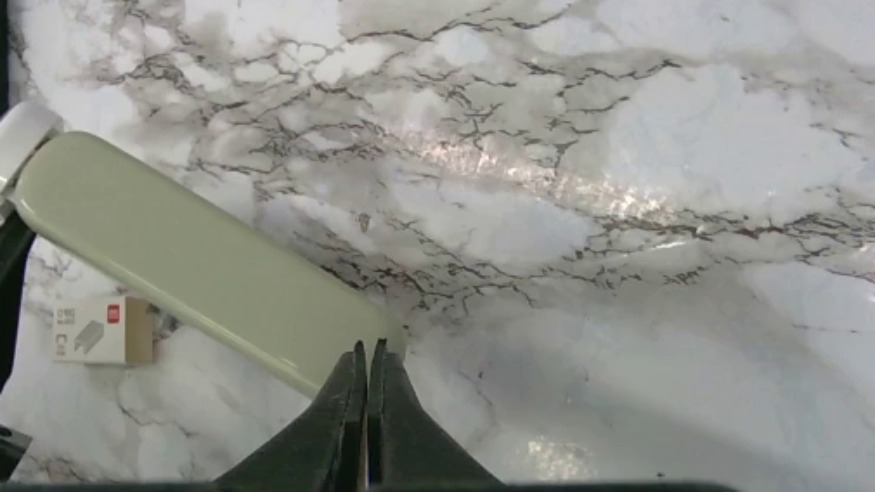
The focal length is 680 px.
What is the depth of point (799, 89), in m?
0.187
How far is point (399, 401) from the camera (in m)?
0.112
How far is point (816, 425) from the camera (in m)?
0.183
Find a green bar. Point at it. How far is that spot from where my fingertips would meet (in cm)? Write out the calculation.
Where the fingertips would meet: at (371, 369), depth ≈ 14.9 cm
Green bar: at (189, 258), depth ≈ 16.3 cm
Forward = object depth - fingertip depth = 16.3 - 14.9 = 1.4 cm
Right of the fingertips ≈ -4.4 cm
Down from the fingertips ≈ -2.4 cm
Distance = √(forward² + right² + down²) = √(1.4² + (-4.4)² + (-2.4)²) = 5.2 cm
